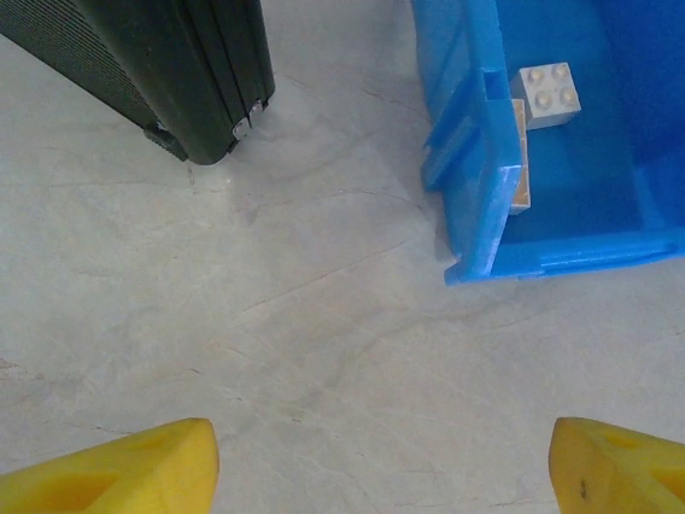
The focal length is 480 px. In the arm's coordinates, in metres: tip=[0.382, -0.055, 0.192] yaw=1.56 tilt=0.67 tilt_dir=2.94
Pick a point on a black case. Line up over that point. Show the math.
Black case: at (157, 47)
Going straight down, the gripper lands at: (335, 393)
Gap right in the picture ≈ -0.066 m
Gap up in the picture ≈ 0.117 m
Picture right, in the arm's axes = (cos(yaw), sin(yaw)) = (cos(1.56), sin(1.56)) = (0.011, 1.000)
Picture up, in the arm's axes = (-sin(yaw), cos(yaw)) = (-1.000, 0.011)
Move = gap right · picture right + gap up · picture up = -0.066 · (0.011, 1.000) + 0.117 · (-1.000, 0.011) = (-0.118, -0.065) m
Target = tip + move = (0.382, -0.055) + (-0.118, -0.065) = (0.264, -0.120) m
Length of the move = √((-0.118)² + (-0.065)²) = 0.135 m
Lined up before the move (within 0.02 m)? 0.135 ≥ 0.02, so no
